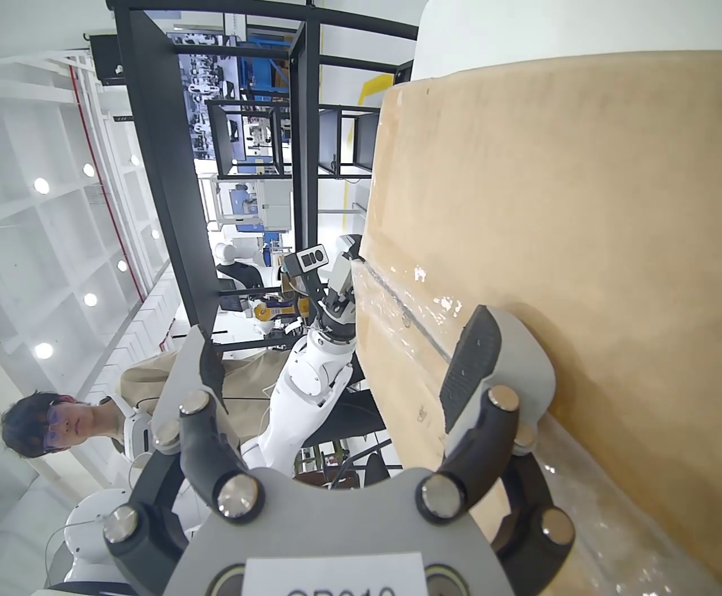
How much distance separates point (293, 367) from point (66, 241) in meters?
5.172

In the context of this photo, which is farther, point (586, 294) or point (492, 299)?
point (492, 299)

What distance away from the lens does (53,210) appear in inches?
136.59

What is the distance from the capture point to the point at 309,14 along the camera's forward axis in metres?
0.490

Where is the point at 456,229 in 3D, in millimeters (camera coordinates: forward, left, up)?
(126, -49, 30)

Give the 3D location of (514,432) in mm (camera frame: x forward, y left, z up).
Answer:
(66, -40, -34)

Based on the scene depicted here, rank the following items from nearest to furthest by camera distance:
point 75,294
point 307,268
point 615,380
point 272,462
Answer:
1. point 615,380
2. point 307,268
3. point 272,462
4. point 75,294

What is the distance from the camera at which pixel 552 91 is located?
79 mm

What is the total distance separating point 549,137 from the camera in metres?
0.082

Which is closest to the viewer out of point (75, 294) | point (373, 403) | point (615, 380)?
point (615, 380)

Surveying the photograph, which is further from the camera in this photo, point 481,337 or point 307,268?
point 307,268

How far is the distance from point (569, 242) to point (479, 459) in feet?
0.223

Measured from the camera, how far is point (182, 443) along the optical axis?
0.068 meters

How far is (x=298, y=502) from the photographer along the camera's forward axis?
0.054m

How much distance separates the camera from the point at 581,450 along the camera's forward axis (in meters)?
0.079

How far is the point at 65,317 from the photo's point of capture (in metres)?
3.644

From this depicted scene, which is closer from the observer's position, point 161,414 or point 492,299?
point 161,414

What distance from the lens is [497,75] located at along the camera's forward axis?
97mm

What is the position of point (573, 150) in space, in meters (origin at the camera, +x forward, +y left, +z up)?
(0.076, -0.066, 0.043)

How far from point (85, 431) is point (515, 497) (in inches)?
46.63

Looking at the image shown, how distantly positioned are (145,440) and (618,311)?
106.1cm

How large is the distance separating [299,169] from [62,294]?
15.540ft

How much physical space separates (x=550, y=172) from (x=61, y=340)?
5.397 metres
